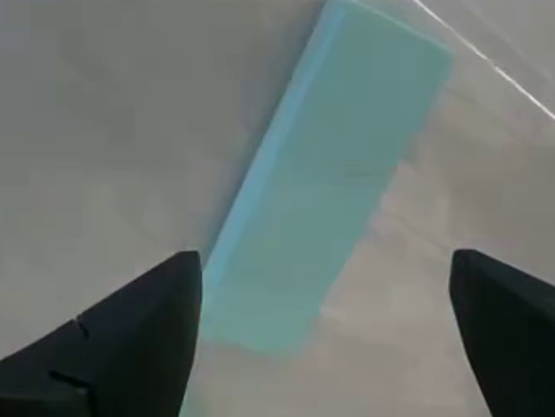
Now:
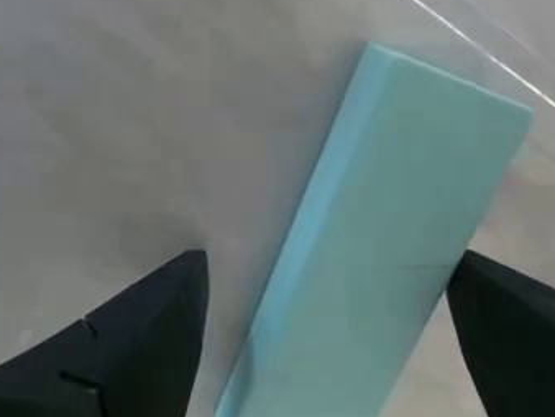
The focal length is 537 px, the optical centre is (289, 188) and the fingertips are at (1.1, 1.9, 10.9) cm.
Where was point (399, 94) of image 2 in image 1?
[351, 34]
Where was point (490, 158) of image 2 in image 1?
[420, 95]
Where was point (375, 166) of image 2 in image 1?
[330, 94]
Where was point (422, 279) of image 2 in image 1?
[366, 184]
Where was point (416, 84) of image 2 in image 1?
[364, 27]
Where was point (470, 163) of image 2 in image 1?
[406, 94]
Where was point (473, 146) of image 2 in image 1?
[409, 80]
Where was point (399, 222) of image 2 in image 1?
[348, 140]
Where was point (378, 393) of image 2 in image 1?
[328, 275]
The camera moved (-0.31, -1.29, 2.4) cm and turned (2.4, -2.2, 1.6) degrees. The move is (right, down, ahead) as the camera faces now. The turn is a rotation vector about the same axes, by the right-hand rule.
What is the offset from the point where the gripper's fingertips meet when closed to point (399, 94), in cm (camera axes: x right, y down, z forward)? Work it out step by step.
Same point in image 1: (351, 34)
Lens distortion: small
Corrected for the turn = (351, 34) rotated by (-2.4, 2.2, -1.6) degrees = (367, 55)
Shift in y = 55 − 94 = -39 px
Pixels from centre = 55 − 188 = -133 px
Depth = (focal length × move down − pixels from centre × move ahead) / shift = (537 × (-1.29) − (-133) × 2.4) / (-39) = (-692.73 − (-319.2)) / (-39) = -373.53 / (-39) = 9.6 cm
Right of the camera = (x − centre x) × depth / focal length = (399 − 289) × 9.6 / 537 = 2.0 cm
Down from the camera = (y − centre y) × depth / focal length = (94 − 188) × 9.6 / 537 = -1.7 cm
Offset = (right, down, depth) − fingertips = (2.0, -1.7, 9.6) − (1.1, 1.9, 10.9) = (0.9, -3.6, -1.3) cm
Between the fingers? no
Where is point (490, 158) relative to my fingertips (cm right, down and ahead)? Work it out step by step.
Same point in image 1: (420, 95)
Lens distortion: small
Corrected for the turn = (420, 95) rotated by (-2.4, 2.2, -1.6) degrees = (439, 113)
Shift in x = 439 − 490 = -51 px
Pixels from centre = 439 − 289 = 150 px
Depth = (focal length × move right − pixels from centre × move ahead) / shift = (537 × (-0.31) − 150 × 2.4) / (-51) = (-166.47 − 360) / (-51) = -526.47 / (-51) = 10.3 cm
Right of the camera = (x − centre x) × depth / focal length = (490 − 289) × 10.3 / 537 = 3.9 cm
Down from the camera = (y − centre y) × depth / focal length = (158 − 188) × 10.3 / 537 = -0.6 cm
Offset = (right, down, depth) − fingertips = (3.9, -0.6, 10.3) − (1.1, 1.9, 10.9) = (2.8, -2.5, -0.6) cm
Between the fingers? no
